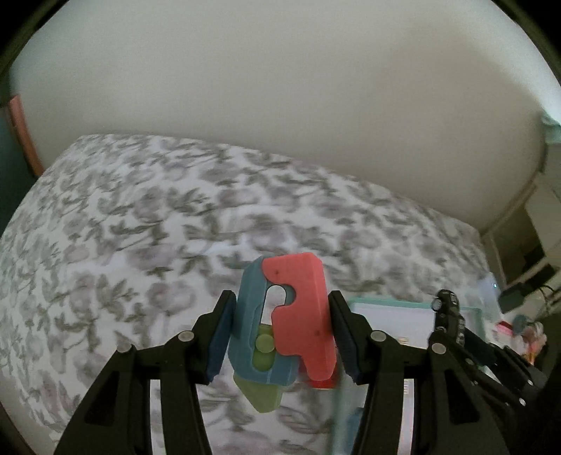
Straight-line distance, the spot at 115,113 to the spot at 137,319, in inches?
22.6
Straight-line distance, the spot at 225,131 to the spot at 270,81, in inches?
6.0
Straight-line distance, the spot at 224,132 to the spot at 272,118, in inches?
4.5
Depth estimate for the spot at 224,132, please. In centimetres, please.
42.9
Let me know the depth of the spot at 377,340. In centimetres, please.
7.3
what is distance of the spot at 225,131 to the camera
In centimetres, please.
42.6
